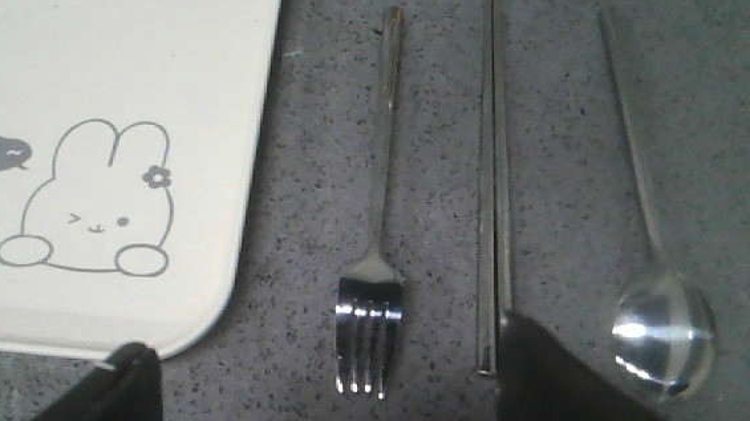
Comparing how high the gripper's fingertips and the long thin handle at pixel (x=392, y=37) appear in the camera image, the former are lower.
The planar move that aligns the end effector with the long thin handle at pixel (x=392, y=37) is 2.9 cm right and 3.6 cm up.
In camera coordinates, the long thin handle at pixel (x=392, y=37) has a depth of 30.9 cm.
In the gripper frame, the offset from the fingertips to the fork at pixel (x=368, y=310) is 1.4 cm right, 5.2 cm down and 11.9 cm forward.
